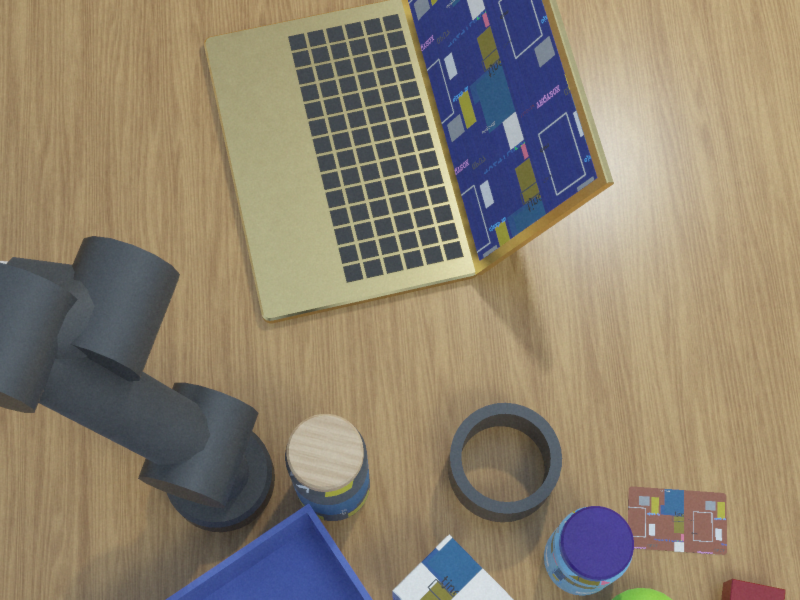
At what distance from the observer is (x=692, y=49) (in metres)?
1.264

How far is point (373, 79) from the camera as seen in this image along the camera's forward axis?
1238mm

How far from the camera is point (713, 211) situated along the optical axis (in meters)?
1.209

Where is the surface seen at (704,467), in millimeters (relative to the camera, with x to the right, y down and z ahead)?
(270, 148, 1131)

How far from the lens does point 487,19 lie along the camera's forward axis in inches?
45.58

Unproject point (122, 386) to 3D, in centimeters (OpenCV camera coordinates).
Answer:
(-19.1, 6.0, 87.8)

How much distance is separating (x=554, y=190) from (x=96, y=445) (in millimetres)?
461

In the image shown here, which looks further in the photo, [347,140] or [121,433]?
[347,140]

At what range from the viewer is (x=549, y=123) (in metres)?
1.092

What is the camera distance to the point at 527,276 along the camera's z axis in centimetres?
118.7

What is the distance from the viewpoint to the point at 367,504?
111.9 cm

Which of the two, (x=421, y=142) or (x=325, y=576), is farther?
(x=421, y=142)

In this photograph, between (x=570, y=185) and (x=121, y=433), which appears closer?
(x=121, y=433)

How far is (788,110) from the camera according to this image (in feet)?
4.078

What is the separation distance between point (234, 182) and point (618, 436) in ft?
1.398

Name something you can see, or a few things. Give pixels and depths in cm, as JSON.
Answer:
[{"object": "jar", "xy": [589, 550], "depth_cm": 100.3}, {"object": "laptop", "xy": [400, 145], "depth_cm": 121.5}]

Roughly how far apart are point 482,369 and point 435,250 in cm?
11.9

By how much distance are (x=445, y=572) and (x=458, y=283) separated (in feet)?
0.927
